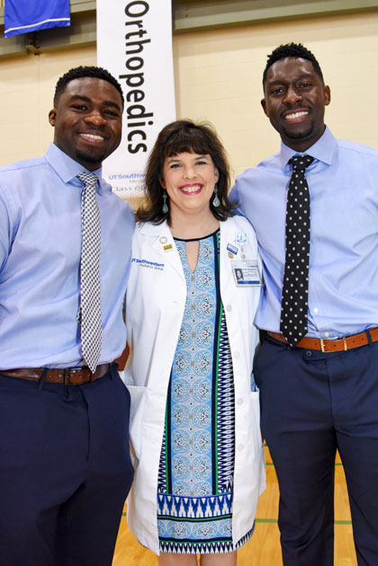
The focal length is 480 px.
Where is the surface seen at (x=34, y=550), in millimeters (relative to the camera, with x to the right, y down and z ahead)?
(-460, 798, 1421)

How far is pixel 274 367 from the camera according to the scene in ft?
5.85

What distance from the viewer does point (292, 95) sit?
1.85 m

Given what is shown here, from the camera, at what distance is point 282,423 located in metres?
1.75

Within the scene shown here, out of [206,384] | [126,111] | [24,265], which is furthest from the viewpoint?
[126,111]

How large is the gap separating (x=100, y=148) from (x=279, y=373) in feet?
3.46

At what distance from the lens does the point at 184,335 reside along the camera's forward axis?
1782 millimetres

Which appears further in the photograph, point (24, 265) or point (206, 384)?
point (206, 384)

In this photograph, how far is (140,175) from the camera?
14.6 feet

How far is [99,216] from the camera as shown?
5.48 ft

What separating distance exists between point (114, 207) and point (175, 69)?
11.8 feet

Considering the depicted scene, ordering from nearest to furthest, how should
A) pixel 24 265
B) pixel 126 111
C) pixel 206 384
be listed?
pixel 24 265 → pixel 206 384 → pixel 126 111

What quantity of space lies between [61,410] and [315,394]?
87cm

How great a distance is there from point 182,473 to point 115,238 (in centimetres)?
90

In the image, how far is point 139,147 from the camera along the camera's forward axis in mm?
4465

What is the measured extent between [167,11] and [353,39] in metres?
1.78

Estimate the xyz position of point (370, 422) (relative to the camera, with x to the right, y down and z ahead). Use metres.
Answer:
(0.63, 0.48, 1.65)

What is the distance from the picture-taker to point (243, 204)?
2066 mm

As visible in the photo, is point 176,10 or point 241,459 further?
point 176,10

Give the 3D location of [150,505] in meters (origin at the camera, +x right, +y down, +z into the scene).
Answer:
(-0.14, 0.81, 1.74)

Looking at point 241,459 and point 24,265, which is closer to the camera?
point 24,265

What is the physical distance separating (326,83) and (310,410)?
155 inches

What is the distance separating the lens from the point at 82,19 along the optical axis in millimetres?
4953
